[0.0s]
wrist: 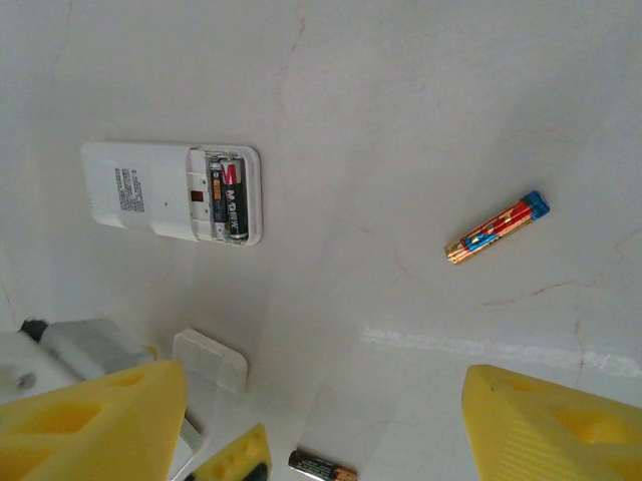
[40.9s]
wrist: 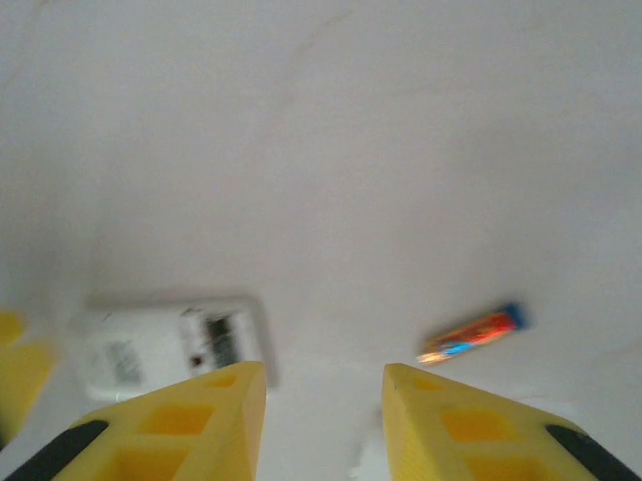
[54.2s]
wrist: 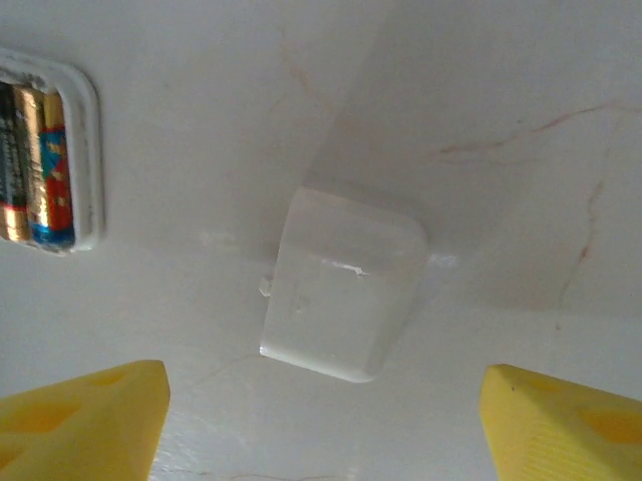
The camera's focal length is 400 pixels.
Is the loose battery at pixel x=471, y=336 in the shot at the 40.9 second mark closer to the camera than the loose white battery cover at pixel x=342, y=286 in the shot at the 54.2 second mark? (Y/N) N
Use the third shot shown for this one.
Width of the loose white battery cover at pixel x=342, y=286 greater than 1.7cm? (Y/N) Y
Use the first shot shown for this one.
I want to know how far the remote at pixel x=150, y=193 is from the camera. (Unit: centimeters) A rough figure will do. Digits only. 22
